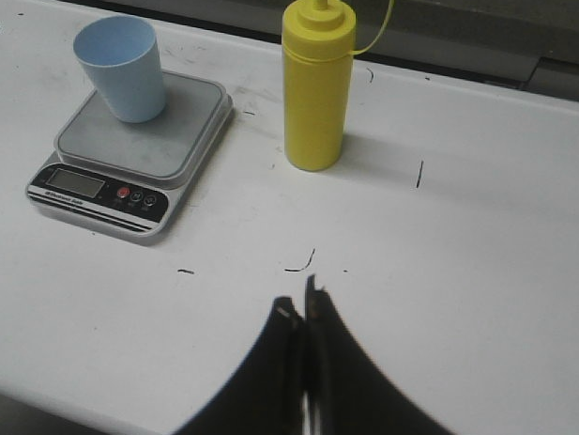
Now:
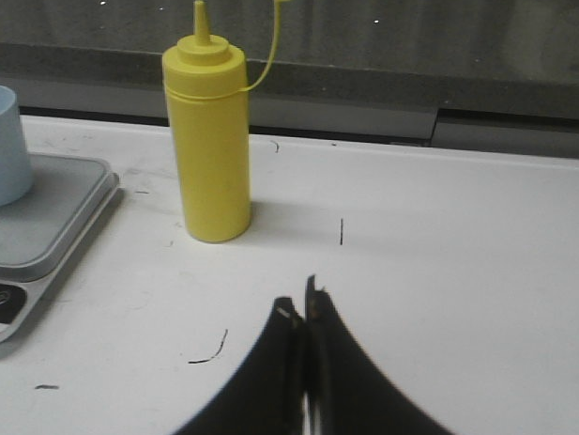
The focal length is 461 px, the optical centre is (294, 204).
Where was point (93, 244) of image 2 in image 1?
[211, 159]
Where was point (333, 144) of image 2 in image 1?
[427, 77]
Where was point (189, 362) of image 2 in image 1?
[285, 269]
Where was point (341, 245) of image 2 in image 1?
[417, 188]
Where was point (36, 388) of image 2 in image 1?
[178, 271]
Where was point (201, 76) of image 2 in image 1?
[318, 43]
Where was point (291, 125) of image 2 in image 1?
[389, 53]
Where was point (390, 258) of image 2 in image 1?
[459, 205]
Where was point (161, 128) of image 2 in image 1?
[267, 44]
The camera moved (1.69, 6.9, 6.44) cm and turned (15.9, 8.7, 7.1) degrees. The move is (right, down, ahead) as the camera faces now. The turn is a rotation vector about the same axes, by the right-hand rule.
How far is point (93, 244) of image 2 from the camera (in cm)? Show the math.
Same point in image 1: (211, 159)
Lens distortion: small
Corrected for the turn = (211, 159) rotated by (-15.9, -8.7, -7.1) degrees = (137, 305)
Disparity in y = 305 - 244 = 61 px
Pixels from centre = 305 - 204 = 101 px
Depth = (focal length * move down - pixels from centre * move ahead) / disparity = (461 * 6.9 - 101 * 6.44) / 61 = (3180.9 - 650.44) / 61 = 2530.46 / 61 = 41.5 cm
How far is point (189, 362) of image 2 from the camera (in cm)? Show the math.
Same point in image 1: (285, 269)
Lens distortion: small
Corrected for the turn = (285, 269) rotated by (-15.9, -8.7, -7.1) degrees = (228, 416)
Disparity in y = 416 - 362 = 54 px
Pixels from centre = 416 - 204 = 212 px
Depth = (focal length * move down - pixels from centre * move ahead) / disparity = (461 * 6.9 - 212 * 6.44) / 54 = (3180.9 - 1365.28) / 54 = 1815.62 / 54 = 33.6 cm
